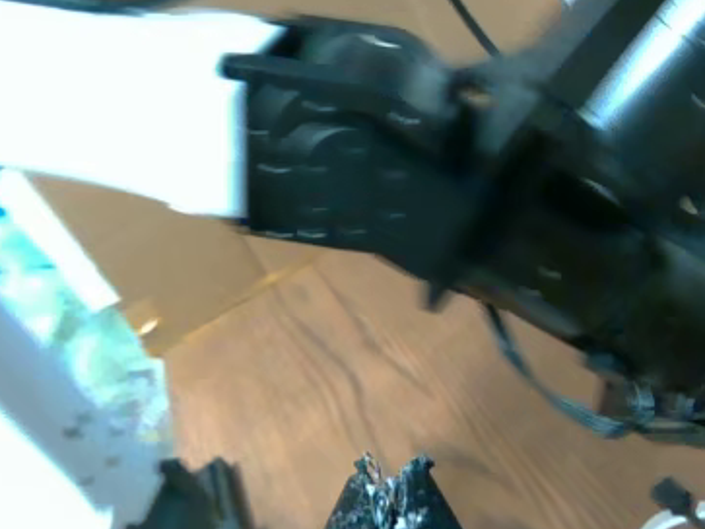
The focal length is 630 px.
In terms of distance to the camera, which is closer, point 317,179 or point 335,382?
point 317,179

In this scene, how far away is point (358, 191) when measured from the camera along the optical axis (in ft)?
0.591

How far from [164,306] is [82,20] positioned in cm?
79.6

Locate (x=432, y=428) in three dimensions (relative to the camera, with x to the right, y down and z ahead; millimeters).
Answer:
(71, 146, 551)

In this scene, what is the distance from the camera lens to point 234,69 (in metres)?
0.172

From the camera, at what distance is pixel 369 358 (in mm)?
685

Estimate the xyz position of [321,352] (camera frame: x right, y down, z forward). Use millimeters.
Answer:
(-36, 105, 744)

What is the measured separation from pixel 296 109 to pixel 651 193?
0.333 feet

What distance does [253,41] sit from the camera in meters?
0.193

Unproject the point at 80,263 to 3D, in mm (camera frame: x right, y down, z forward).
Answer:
(-379, -1, 890)

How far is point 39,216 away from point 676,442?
0.832m

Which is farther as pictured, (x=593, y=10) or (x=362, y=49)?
(x=362, y=49)

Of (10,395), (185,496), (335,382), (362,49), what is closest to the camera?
(362,49)

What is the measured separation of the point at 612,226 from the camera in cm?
18.8

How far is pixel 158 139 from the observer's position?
0.609ft

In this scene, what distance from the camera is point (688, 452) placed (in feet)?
1.368

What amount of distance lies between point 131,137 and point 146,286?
2.565 feet

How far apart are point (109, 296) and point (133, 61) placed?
2.626ft

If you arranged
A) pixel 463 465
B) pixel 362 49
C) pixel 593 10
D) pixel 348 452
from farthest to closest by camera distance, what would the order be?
1. pixel 348 452
2. pixel 463 465
3. pixel 362 49
4. pixel 593 10

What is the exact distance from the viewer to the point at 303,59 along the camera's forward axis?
190 millimetres

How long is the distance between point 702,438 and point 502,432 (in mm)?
291

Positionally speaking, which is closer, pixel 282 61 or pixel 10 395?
pixel 282 61

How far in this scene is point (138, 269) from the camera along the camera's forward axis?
91.7 cm
